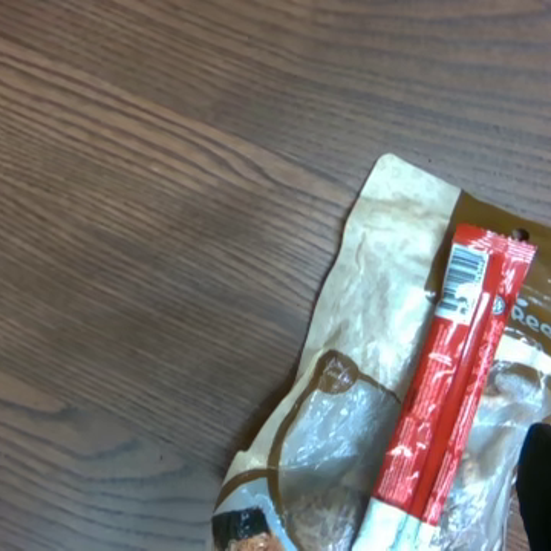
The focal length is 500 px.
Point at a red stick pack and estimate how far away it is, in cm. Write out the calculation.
Position in the image: (490, 259)
Edges: (405, 510), (497, 234)
Apparent size = sqrt((497 - 405)^2 + (510 - 234)^2) = 291 px
True size: about 12.5 cm
Depth = focal length * true size / apparent size = 500 * 12.5 / 291 = 21.5 cm
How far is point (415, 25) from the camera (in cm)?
25.4
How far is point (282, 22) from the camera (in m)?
0.258
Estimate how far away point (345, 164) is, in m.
0.255
